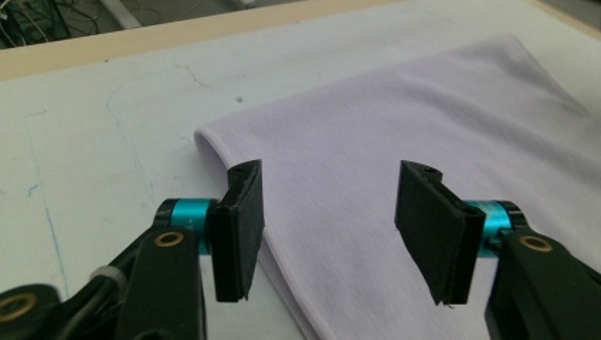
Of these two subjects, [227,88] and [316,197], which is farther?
[227,88]

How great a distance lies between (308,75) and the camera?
0.945 ft

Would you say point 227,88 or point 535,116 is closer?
point 227,88

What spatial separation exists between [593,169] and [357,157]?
206 mm

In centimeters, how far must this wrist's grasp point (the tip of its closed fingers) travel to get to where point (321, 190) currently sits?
9.7

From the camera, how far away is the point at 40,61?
10.15 inches

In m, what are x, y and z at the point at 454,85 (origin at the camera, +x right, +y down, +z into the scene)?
(0.154, -0.085, 0.308)

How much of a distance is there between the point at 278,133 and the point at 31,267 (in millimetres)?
165

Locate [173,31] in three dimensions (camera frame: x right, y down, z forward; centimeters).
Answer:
(-12.8, -14.0, 30.9)

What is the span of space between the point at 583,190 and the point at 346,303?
21.9 cm

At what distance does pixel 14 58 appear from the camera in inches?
10.15

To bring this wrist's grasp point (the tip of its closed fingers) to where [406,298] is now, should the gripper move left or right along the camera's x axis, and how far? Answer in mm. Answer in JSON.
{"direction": "right", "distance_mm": 49}

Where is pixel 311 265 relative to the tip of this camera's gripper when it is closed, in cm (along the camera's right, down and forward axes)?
(-0.4, 4.8, 6.4)

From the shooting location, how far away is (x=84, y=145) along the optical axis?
0.209 metres

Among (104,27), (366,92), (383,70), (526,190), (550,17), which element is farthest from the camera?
(104,27)

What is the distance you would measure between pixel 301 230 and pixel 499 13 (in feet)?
1.535

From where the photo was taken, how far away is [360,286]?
173 mm

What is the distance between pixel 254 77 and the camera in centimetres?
27.7

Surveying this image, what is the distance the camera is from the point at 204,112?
242 millimetres

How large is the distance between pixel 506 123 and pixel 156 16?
64.30 inches

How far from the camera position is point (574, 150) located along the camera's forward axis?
0.271 m

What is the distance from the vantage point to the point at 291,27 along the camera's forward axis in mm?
339

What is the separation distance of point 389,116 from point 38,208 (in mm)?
254

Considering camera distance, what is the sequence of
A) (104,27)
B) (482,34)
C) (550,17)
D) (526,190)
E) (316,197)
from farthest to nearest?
(104,27), (550,17), (482,34), (526,190), (316,197)

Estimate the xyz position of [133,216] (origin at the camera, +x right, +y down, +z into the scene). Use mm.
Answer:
(-99, 27, 183)

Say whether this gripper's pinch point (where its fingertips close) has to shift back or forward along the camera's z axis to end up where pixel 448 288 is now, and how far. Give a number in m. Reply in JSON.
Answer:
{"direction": "back", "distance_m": 0.040}

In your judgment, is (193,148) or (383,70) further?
(383,70)
